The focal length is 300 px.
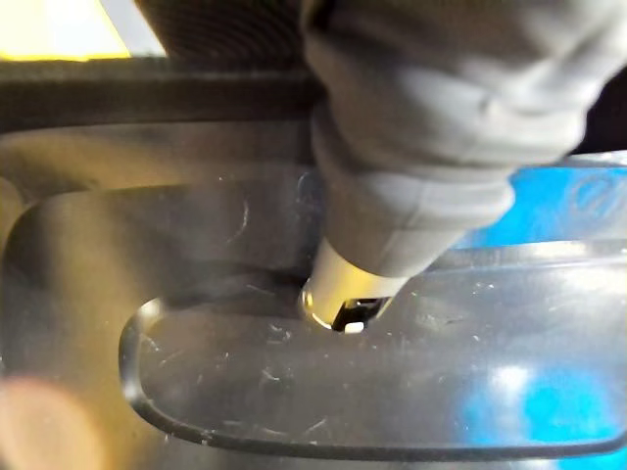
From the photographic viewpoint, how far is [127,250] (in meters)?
0.104

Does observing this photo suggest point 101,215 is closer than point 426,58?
No

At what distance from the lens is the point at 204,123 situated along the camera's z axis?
0.079m

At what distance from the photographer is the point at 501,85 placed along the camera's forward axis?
0.068 metres

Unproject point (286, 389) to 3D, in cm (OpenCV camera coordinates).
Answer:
(-1.5, 6.3, 12.7)

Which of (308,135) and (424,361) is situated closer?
(308,135)

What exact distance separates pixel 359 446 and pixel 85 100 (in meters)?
0.164

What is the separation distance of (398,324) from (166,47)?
0.117m

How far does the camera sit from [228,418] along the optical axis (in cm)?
12.8

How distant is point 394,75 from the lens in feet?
0.223

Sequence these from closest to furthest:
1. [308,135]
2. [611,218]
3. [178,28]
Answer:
[178,28]
[308,135]
[611,218]

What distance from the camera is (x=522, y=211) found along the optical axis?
0.343 ft

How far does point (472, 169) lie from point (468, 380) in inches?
4.36

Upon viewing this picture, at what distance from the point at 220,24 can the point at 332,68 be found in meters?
0.025

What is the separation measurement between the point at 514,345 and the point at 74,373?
180mm

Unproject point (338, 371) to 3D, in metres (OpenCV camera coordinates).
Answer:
(0.007, 0.055, 0.126)

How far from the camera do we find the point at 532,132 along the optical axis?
0.209 ft

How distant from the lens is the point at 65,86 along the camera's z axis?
0.068 meters

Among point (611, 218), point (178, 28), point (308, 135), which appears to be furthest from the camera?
point (611, 218)

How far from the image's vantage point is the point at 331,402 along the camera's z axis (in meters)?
0.131

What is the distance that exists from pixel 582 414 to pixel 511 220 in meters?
0.204

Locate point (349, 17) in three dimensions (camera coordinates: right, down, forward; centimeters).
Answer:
(0.5, -4.0, 5.2)

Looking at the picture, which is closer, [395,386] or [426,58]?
[426,58]
